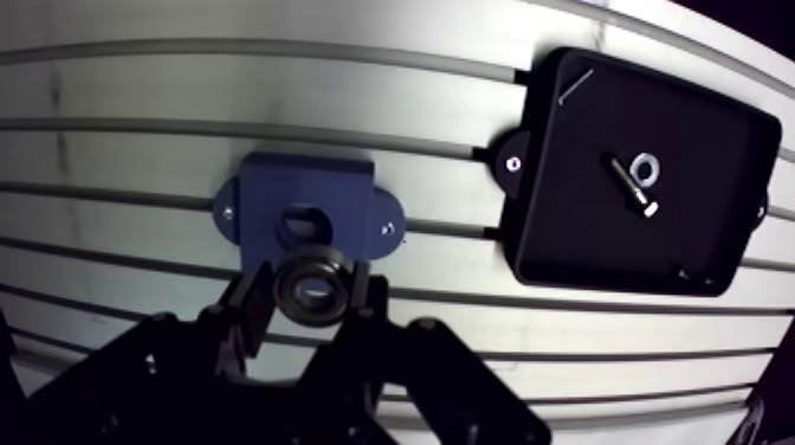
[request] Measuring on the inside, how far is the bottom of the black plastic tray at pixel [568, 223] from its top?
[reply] 2 cm
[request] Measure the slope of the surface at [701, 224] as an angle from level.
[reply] 0°
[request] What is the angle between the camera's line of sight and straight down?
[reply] 24°
